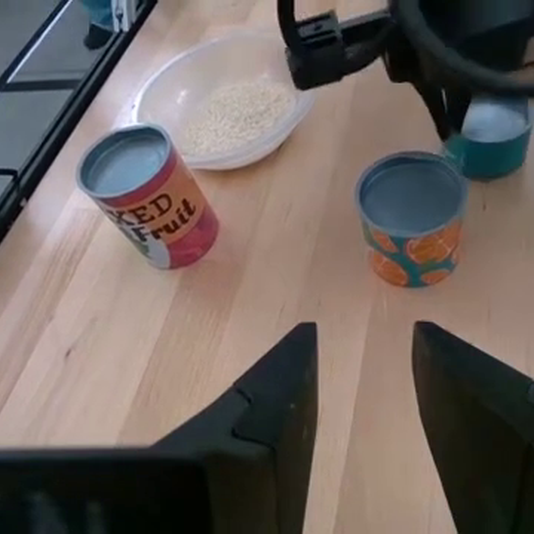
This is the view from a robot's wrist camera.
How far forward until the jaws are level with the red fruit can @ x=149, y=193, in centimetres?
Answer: approximately 19.7 cm
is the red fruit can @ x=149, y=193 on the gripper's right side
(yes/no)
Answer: no
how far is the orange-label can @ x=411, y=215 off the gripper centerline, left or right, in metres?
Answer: 0.039 m right
